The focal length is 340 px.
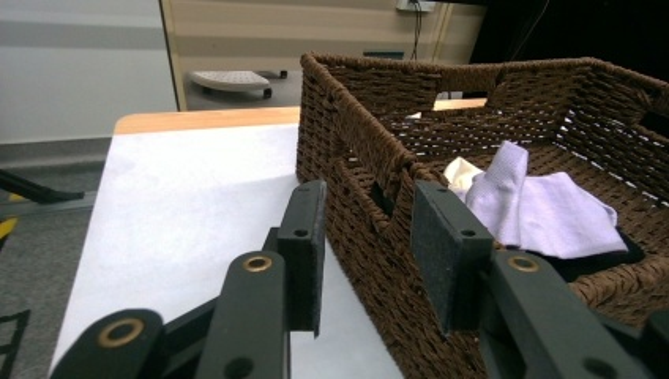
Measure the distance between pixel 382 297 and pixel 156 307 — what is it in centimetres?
15.2

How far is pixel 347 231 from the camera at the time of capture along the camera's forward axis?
252 mm

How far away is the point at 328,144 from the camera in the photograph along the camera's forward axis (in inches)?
10.48

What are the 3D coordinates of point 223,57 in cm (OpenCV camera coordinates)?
(-46.0, -54.3, 140.4)

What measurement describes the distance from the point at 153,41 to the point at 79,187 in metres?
0.605

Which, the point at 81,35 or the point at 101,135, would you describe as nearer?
the point at 81,35

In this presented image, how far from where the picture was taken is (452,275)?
76 millimetres

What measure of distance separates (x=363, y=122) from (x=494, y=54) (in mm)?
1640

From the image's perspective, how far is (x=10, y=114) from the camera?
124.8 cm

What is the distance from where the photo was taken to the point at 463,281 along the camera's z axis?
0.076m

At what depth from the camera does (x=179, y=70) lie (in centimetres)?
135.5

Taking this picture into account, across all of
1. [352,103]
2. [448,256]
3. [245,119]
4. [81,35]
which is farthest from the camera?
[81,35]

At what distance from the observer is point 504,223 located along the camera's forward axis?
0.815 feet

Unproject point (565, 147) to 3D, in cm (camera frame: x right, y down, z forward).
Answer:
(31.7, -5.8, 46.7)

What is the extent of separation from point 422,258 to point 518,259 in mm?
30

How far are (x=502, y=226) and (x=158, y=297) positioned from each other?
0.249 metres

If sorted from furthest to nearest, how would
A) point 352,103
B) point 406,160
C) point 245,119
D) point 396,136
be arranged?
1. point 245,119
2. point 396,136
3. point 352,103
4. point 406,160

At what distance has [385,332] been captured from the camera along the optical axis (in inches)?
8.84

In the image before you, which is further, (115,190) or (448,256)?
(115,190)

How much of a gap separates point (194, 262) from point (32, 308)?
37.10 inches

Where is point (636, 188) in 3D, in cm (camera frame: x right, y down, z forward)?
(35.5, -0.1, 40.0)

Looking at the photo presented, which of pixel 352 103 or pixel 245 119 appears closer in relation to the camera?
pixel 352 103

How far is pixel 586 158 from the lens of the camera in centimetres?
44.8
